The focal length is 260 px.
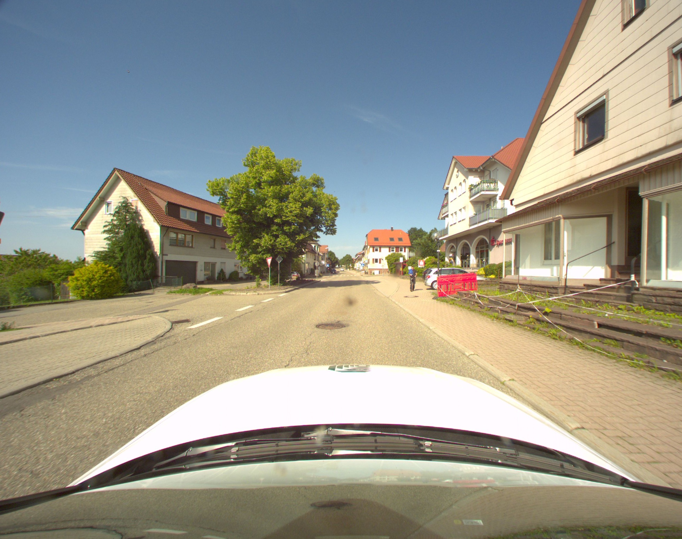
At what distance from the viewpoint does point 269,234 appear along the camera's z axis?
64.0ft

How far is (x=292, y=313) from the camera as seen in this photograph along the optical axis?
9458 millimetres

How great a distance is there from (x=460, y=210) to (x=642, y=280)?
24445 millimetres

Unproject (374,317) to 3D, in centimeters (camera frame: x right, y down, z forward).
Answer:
(95, 160, 847)

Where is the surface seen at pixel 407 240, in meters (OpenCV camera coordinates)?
(15.69, -6.91, 65.14)

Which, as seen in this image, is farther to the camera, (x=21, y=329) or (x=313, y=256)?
(x=313, y=256)

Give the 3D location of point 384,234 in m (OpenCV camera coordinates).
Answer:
(10.09, -8.61, 67.40)

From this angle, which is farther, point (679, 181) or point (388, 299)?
point (388, 299)

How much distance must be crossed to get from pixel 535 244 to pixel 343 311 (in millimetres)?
8069

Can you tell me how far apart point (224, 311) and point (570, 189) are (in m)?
13.3

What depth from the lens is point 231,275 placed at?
32.5 meters

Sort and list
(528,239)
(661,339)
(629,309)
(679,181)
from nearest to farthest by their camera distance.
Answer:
(661,339) → (679,181) → (629,309) → (528,239)

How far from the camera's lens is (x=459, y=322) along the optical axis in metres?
7.09

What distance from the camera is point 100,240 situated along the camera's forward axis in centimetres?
2505

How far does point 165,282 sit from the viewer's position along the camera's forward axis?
24.0 m

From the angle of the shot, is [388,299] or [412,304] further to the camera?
[388,299]

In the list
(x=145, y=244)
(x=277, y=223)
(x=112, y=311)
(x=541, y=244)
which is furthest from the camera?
(x=145, y=244)

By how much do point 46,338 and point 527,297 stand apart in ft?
43.7

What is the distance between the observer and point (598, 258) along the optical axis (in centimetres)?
757

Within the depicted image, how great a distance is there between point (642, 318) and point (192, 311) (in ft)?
43.0

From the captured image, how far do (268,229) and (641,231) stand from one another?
20151 millimetres

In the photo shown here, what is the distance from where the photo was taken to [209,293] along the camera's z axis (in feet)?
65.9

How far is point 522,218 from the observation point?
9460mm
